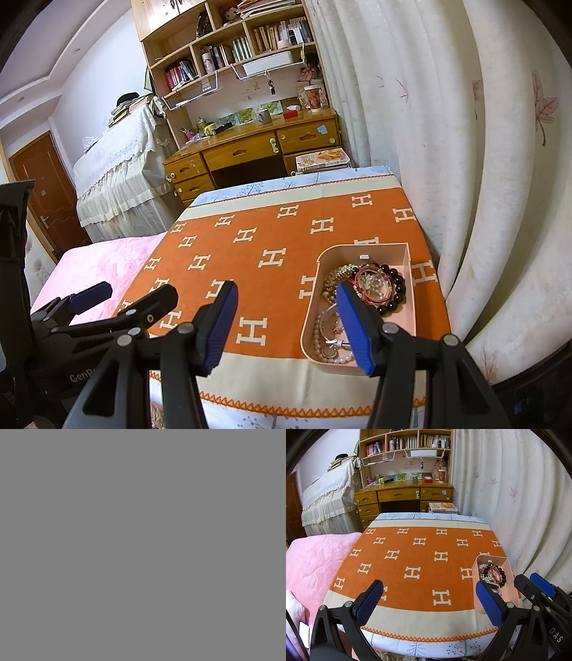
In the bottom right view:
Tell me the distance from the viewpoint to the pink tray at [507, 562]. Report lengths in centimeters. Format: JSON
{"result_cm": 29.7}
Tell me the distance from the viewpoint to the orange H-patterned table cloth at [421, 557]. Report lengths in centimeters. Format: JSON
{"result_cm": 37.3}
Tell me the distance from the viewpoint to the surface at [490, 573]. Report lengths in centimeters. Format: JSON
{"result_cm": 28.6}
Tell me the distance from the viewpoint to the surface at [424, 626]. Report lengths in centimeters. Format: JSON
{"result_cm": 21.4}
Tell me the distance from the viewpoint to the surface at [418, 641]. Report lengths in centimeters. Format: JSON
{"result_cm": 18.6}
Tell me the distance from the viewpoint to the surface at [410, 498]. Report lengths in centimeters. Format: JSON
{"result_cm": 108.9}
